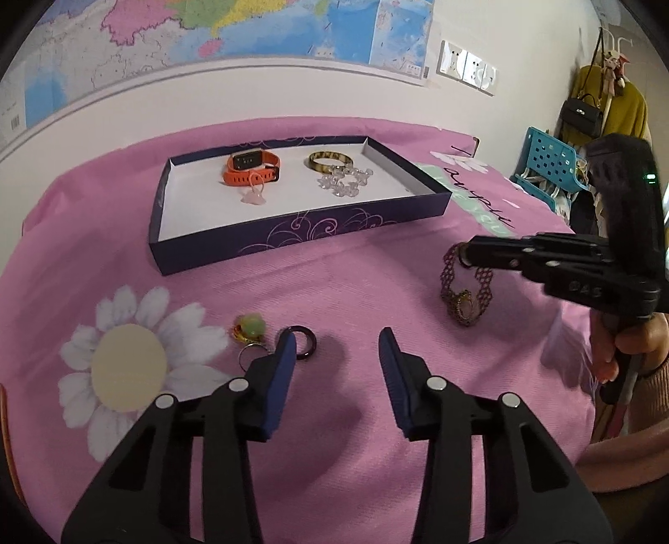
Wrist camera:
the spot at column 300, row 51 depth value (mm) ... 300
the spot at column 380, row 382 ↔ the spot at column 312, row 434 distance (mm) ... 49
the spot at column 386, row 69 range from camera (mm) ... 376
